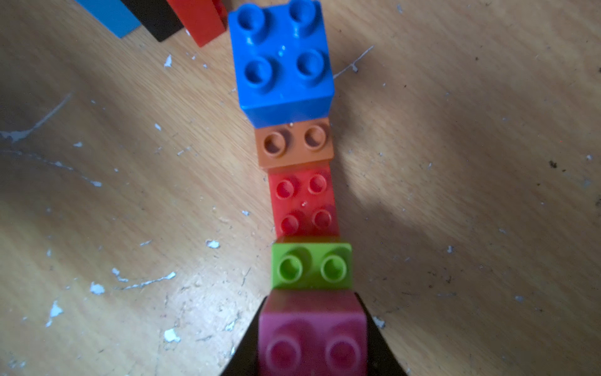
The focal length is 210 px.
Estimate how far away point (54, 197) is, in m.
0.12
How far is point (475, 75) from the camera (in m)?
0.13
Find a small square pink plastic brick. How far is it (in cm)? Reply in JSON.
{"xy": [311, 323], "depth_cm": 6.1}
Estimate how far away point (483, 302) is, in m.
0.12
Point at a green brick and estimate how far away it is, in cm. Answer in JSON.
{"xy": [314, 263], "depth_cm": 7.8}
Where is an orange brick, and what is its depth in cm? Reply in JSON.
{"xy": [291, 144], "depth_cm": 8.5}
